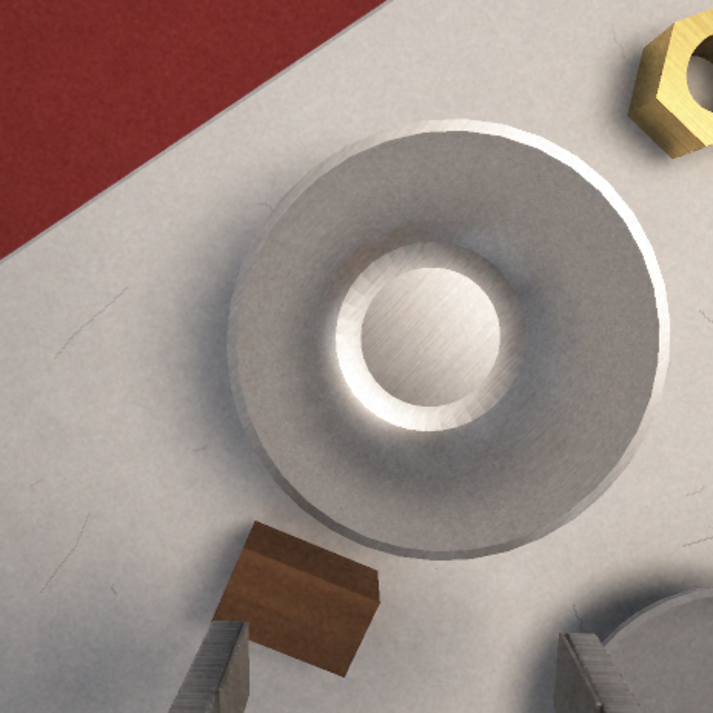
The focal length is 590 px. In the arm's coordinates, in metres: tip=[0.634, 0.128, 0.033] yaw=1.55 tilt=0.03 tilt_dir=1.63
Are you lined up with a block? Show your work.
Block: pixel (301, 598)
Spot straight below the gripper: (389, 560)
Error right in the image ≈ -0.032 m
Error up in the image ≈ -0.003 m
Image right, in the arm's axes = (cos(yaw), sin(yaw)) = (cos(1.55), sin(1.55)) = (0.021, 1.000)
Image up, in the arm's axes = (-sin(yaw), cos(yaw)) = (-1.000, 0.021)
Move = error right × image right + error up × image up = -0.032 × (0.021, 1.000) + (-0.003) × (-1.000, 0.021) = (0.002, -0.032) m
New position = tip + move = (0.634, 0.128) + (0.002, -0.032) = (0.636, 0.096) m
Length of the move = √(0.002² + (-0.032)²) = 0.032 m
Lined up (within 0.02 m)? 0.032 ≥ 0.02, so no
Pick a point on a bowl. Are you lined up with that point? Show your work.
Bowl: pixel (448, 339)
Spot straight below the gripper: (389, 560)
Error right in the image ≈ 0.018 m
Error up in the image ≈ 0.087 m
Image right, in the arm's axes = (cos(yaw), sin(yaw)) = (cos(1.55), sin(1.55)) = (0.021, 1.000)
Image up, in the arm's axes = (-sin(yaw), cos(yaw)) = (-1.000, 0.021)
Move = error right × image right + error up × image up = 0.018 × (0.021, 1.000) + 0.087 × (-1.000, 0.021) = (-0.087, 0.020) m
New position = tip + move = (0.634, 0.128) + (-0.087, 0.020) = (0.547, 0.148) m
Length of the move = √((-0.087)² + 0.020²) = 0.089 m
Lined up (within 0.02 m)? 0.089 ≥ 0.02, so no
